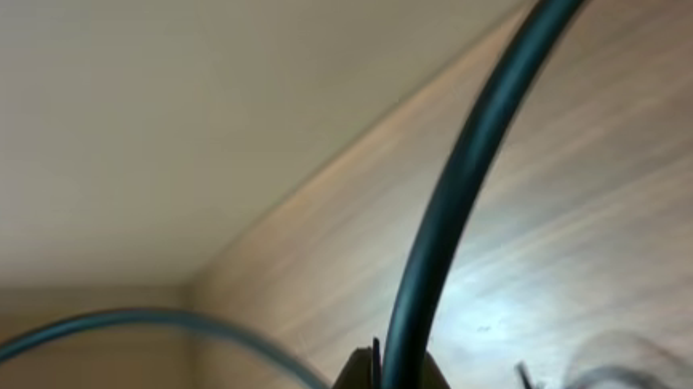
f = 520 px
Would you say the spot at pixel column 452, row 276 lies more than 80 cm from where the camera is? No
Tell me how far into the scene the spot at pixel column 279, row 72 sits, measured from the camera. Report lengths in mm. Approx. 581 mm
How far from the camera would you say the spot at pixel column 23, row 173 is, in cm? Approx. 64.6 cm
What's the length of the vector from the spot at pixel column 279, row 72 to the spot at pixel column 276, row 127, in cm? Approx. 11.2 cm
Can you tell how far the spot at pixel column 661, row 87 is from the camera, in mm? Approx. 443 mm
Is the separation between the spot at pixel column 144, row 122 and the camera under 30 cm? No
